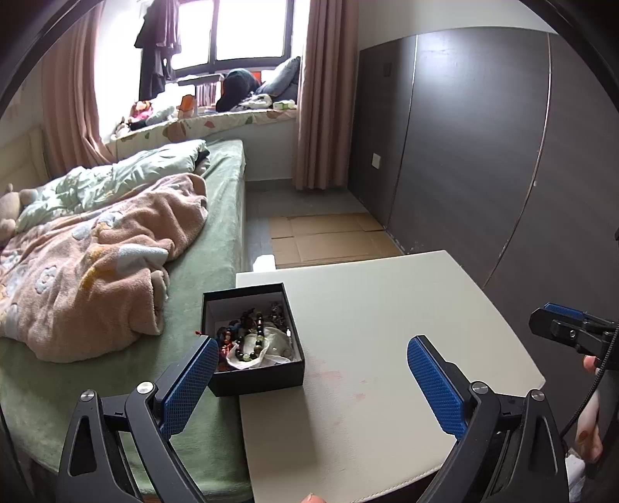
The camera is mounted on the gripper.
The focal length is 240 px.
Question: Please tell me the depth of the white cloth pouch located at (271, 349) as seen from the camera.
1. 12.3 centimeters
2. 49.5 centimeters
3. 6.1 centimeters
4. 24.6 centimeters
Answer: 4

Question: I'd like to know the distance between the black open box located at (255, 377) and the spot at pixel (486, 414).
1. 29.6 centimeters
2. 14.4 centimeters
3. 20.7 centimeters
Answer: 3

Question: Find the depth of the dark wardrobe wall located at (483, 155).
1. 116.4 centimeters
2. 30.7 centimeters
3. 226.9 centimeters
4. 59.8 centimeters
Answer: 4

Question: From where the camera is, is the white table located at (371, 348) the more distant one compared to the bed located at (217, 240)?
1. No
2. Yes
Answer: 1

